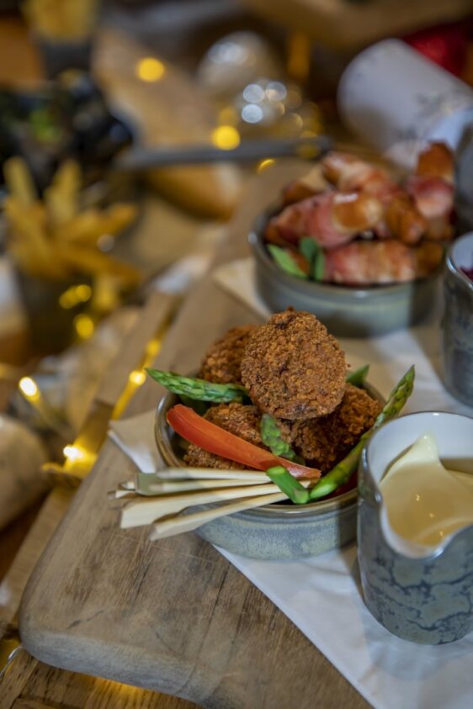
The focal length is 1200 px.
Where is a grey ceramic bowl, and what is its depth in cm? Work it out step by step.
Location: (269, 519)
Edges: (160, 453), (342, 546)
Span in the image = √((342 - 160)² + (546 - 453)²) = 204 px
Actual span ≈ 10.7 cm
Depth = focal length · actual span / span in the image = 1200 · 10.7 / 204 = 62.9 cm
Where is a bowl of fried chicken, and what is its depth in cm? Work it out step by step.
Location: (274, 435)
Edges: (257, 326), (294, 556)
Span in the image = √((294 - 257)² + (556 - 326)²) = 233 px
Actual span ≈ 12.3 cm
Depth = focal length · actual span / span in the image = 1200 · 12.3 / 233 = 63.3 cm
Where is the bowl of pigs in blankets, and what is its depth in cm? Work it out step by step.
Location: (358, 242)
Edges: (257, 289), (453, 198)
Span in the image = √((453 - 257)² + (289 - 198)²) = 216 px
Actual span ≈ 14.2 cm
Depth = focal length · actual span / span in the image = 1200 · 14.2 / 216 = 78.9 cm
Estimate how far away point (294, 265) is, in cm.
79.4
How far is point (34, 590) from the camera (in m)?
0.646
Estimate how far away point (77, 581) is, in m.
0.650
